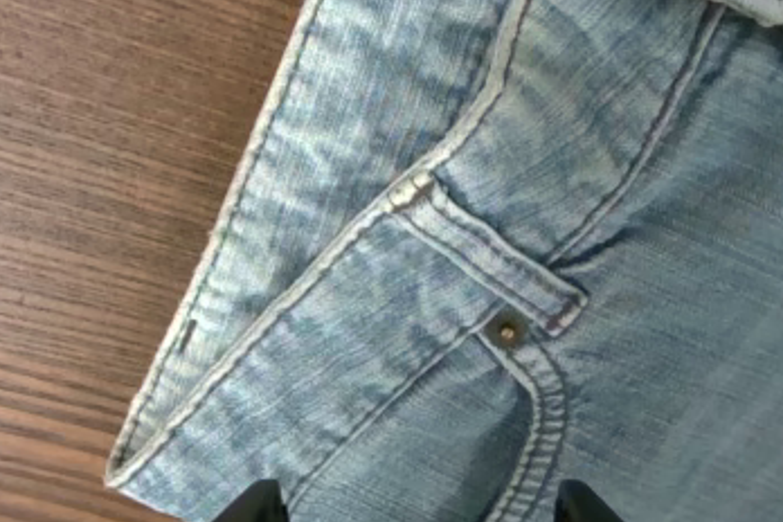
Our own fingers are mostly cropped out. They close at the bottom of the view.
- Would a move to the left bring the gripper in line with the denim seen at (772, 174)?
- no
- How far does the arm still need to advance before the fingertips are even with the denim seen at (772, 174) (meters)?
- 0.086 meters
